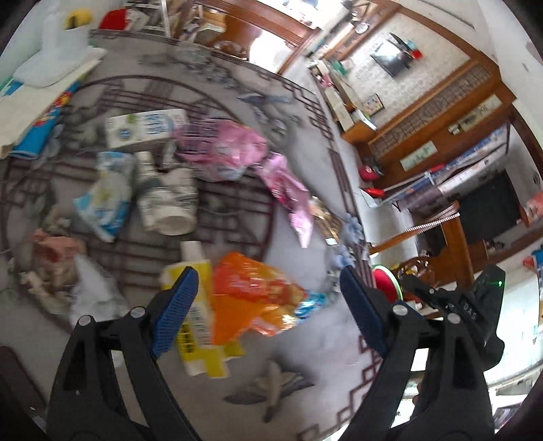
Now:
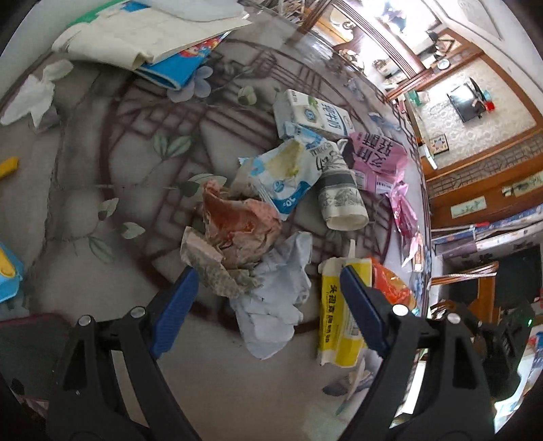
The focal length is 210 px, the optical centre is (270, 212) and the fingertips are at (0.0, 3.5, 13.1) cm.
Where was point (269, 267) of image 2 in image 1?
[77, 285]
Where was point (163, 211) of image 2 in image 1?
[35, 258]
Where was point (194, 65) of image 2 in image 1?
[45, 130]
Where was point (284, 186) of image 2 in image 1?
[103, 211]
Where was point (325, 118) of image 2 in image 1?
[145, 129]
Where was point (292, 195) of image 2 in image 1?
[116, 217]
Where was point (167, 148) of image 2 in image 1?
[32, 210]
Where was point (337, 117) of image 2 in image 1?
[163, 121]
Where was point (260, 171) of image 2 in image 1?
[88, 204]
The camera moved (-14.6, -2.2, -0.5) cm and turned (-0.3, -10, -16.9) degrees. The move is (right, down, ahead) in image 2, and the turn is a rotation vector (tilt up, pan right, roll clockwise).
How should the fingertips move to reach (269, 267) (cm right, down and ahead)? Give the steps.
In image 1: (77, 285)
Lens distortion: too large to triangulate
Estimated depth ≈ 13.7 cm
Right of the camera = (x − centre x) × depth ÷ focal length = (269 − 270) × 13.7 ÷ 210 = -0.1 cm
Down from the camera = (y − centre y) × depth ÷ focal length = (267 − 212) × 13.7 ÷ 210 = 3.6 cm
Offset = (right, down, depth) − fingertips = (-0.1, 3.6, 13.7) − (0.0, 3.5, 13.1) = (-0.1, 0.1, 0.6) cm
Between the fingers? maybe
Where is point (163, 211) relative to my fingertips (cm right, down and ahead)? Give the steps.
In image 1: (35, 258)
Lens distortion: too large to triangulate
Estimated depth ≈ 15.5 cm
Right of the camera ≈ -8.7 cm
Down from the camera ≈ -0.1 cm
Offset = (right, down, depth) − fingertips = (-8.7, -0.1, 15.5) − (0.0, 3.5, 13.1) = (-8.7, -3.6, 2.4) cm
Between the fingers? no
